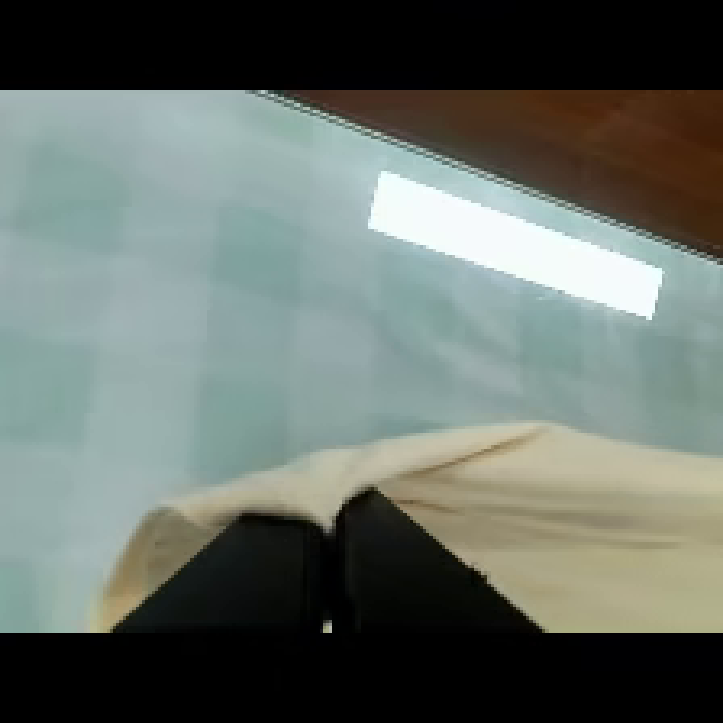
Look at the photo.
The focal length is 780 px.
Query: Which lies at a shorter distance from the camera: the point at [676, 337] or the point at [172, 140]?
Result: The point at [172, 140]
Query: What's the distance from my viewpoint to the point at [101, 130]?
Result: About 31.5cm
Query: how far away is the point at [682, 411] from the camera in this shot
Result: About 40.5cm
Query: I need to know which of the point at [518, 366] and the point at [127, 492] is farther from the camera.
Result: The point at [518, 366]
